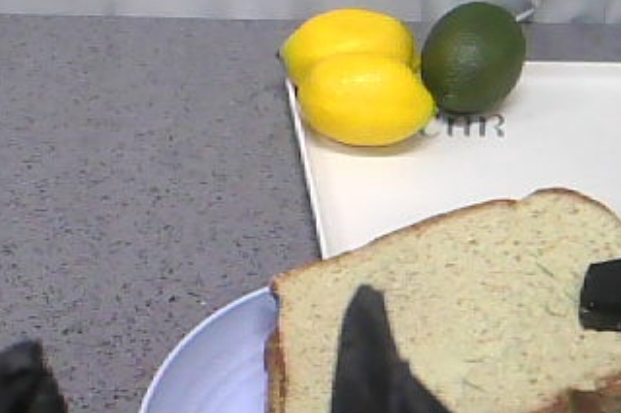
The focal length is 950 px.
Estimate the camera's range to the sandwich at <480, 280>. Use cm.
35.2 cm

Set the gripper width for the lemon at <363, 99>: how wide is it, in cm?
5.5 cm

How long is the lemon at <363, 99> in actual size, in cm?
8.2 cm

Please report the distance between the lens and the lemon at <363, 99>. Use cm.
57.1 cm

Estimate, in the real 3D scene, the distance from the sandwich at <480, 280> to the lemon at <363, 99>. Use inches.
9.3 in

